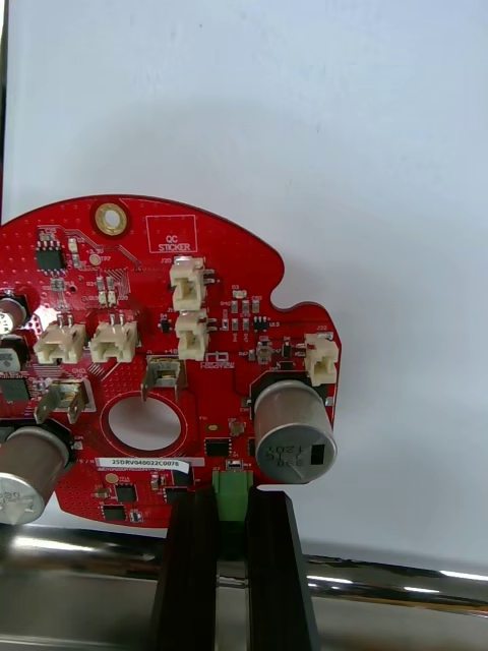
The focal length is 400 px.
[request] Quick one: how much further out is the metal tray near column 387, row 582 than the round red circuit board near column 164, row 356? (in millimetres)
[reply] about 55 millimetres
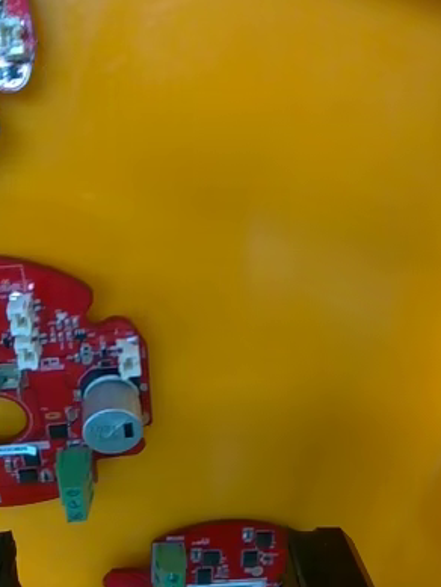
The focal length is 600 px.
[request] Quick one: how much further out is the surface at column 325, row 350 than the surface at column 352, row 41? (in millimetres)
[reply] about 34 millimetres
